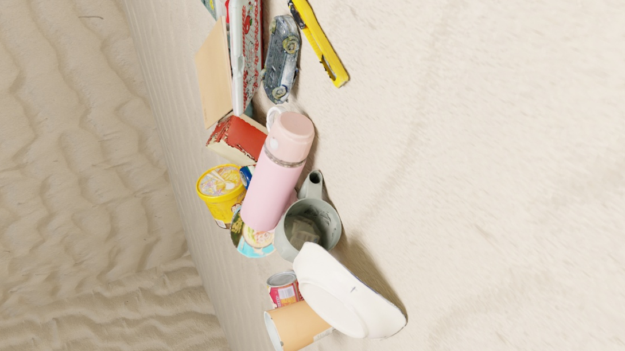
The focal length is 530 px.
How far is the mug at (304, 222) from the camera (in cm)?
78.0
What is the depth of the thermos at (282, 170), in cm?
77.8
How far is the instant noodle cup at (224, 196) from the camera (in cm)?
121.6
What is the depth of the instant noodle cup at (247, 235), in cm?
106.9
